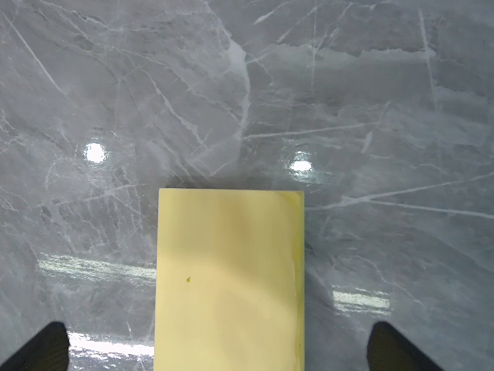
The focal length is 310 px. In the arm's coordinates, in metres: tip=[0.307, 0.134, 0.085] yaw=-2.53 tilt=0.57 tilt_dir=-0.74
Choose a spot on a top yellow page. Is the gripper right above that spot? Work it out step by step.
Top yellow page: pixel (229, 311)
Spot straight below the gripper: (236, 286)
Error right in the picture ≈ -0.004 m
Error up in the picture ≈ -0.012 m
Picture right, in the arm's axes = (cos(yaw), sin(yaw)) = (cos(-2.53), sin(-2.53)) = (-0.819, -0.574)
Picture up, in the arm's axes = (-sin(yaw), cos(yaw)) = (0.574, -0.819)
Move = error right × picture right + error up × picture up = -0.004 × (-0.819, -0.574) + (-0.012) × (0.574, -0.819) = (-0.004, 0.012) m
New position = tip + move = (0.307, 0.134) + (-0.004, 0.012) = (0.303, 0.146) m
Distance to move = √((-0.004)² + 0.012²) = 0.013 m
Lined up (within 0.02 m)? 0.013 < 0.02, so yes
